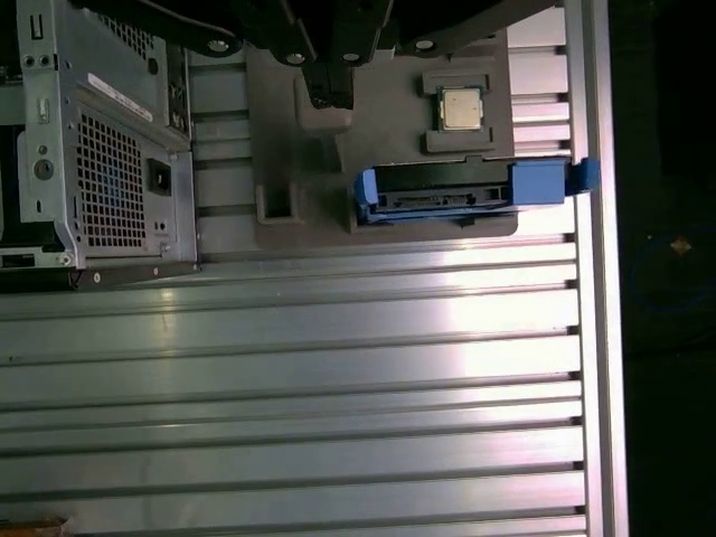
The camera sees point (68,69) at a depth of 20.7 centimeters.
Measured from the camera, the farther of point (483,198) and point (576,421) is point (576,421).
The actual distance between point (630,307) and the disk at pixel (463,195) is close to 120.3 centimeters.
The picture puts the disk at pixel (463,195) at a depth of 22.1 centimeters.
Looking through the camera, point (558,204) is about 22.0 centimeters away.
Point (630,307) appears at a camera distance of 119.4 centimeters.
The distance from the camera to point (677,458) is 121.8 centimeters.
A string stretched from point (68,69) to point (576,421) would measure 43.8 centimeters.
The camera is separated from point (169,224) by 34.8 centimeters.
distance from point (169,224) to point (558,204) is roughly 28.0 centimeters
